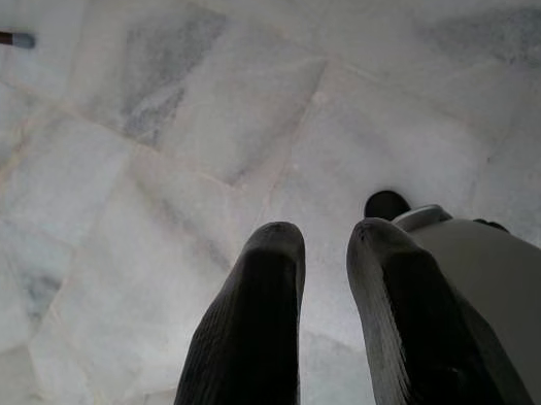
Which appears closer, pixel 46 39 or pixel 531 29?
pixel 531 29

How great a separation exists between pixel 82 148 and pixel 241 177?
321mm

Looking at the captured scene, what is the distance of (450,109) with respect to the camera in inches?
23.73

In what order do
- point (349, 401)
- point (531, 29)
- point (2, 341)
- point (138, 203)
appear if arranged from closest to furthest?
point (531, 29) → point (349, 401) → point (138, 203) → point (2, 341)

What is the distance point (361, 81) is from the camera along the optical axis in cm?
63.8

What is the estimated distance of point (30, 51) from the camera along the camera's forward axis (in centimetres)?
84.3

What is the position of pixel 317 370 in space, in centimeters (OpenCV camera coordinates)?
(7.8, 27.6, 67.8)

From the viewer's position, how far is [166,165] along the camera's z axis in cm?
74.2

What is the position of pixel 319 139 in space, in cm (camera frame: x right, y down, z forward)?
(7.9, -9.9, 65.9)

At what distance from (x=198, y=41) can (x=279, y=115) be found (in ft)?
0.632

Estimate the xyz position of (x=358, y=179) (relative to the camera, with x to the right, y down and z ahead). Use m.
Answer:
(0.136, -0.035, 0.643)

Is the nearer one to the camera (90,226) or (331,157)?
(331,157)

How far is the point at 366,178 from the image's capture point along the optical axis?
25.15 inches

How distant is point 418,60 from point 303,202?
0.277 meters

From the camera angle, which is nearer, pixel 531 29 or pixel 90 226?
pixel 531 29

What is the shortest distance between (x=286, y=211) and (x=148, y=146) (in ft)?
0.902

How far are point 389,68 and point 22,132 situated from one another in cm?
70.3

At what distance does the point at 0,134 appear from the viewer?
34.05 inches

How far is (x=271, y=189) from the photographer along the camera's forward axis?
68.5cm

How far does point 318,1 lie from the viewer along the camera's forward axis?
25.66 inches

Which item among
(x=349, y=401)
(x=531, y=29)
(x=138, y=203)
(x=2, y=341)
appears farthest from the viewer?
(x=2, y=341)

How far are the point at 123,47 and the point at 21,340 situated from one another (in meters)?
0.610

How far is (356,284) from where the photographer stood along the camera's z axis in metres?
0.097
